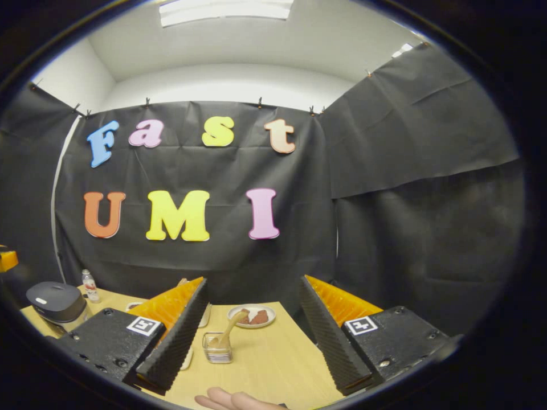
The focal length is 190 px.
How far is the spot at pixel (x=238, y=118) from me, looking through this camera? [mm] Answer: 1137
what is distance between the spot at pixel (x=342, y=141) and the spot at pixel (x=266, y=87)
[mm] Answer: 889
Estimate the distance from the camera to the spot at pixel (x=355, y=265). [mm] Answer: 898
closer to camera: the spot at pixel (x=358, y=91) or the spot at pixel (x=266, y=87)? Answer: spot at pixel (x=358, y=91)
